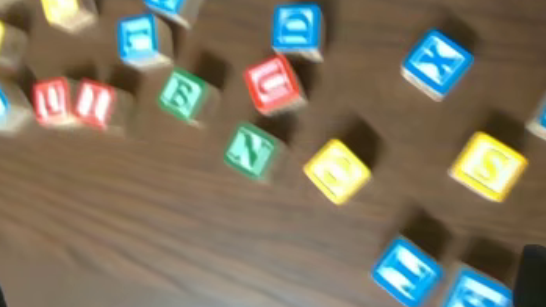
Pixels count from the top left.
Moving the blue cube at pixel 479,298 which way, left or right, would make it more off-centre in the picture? Right
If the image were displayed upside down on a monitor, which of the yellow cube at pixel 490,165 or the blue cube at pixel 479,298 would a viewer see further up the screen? The blue cube
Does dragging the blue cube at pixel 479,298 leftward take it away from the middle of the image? No
